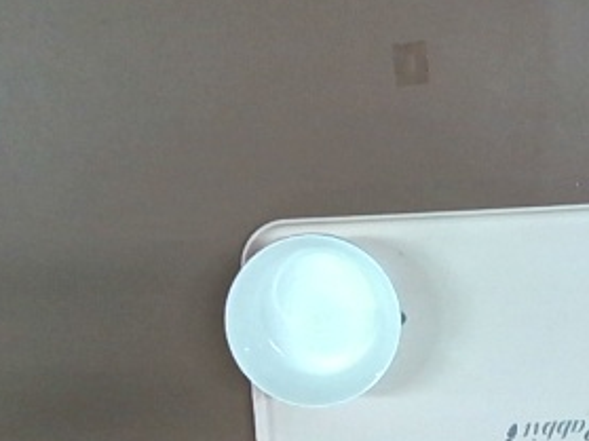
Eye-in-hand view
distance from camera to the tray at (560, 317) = 23.1 inches.
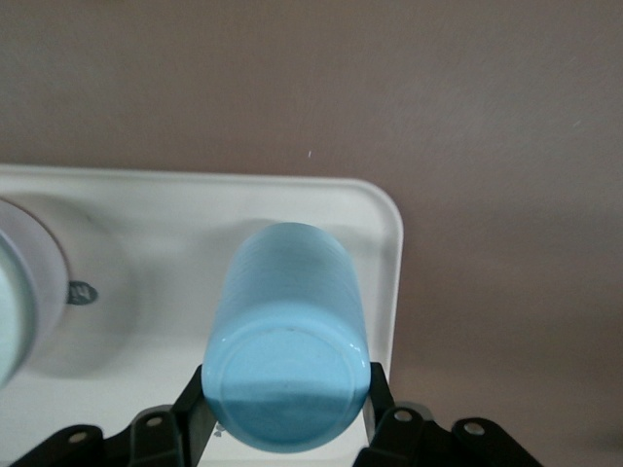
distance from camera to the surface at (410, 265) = 9.6 inches.
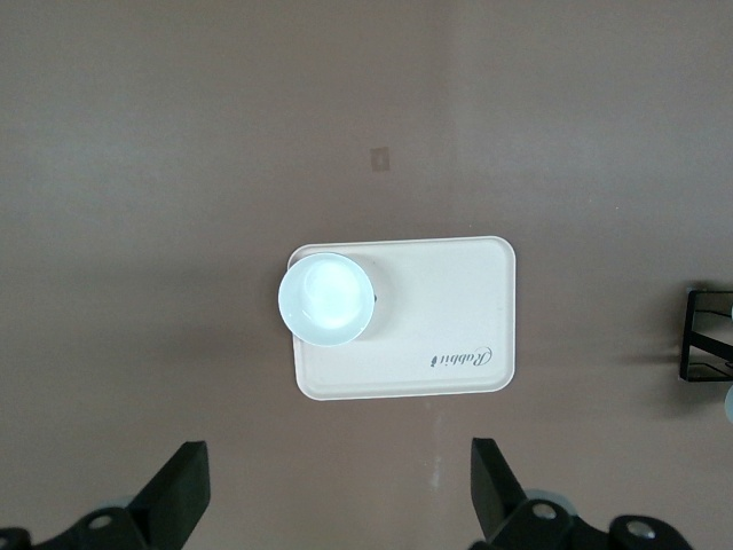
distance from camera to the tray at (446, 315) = 24.2 inches.
